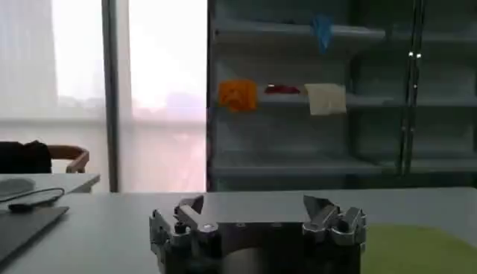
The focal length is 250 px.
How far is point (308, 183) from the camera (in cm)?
160.9
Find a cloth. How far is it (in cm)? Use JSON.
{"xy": [237, 91], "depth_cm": 116.0}
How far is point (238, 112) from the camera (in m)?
1.544
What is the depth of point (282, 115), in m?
1.573
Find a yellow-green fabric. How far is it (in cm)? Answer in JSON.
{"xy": [406, 249], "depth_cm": 39.0}
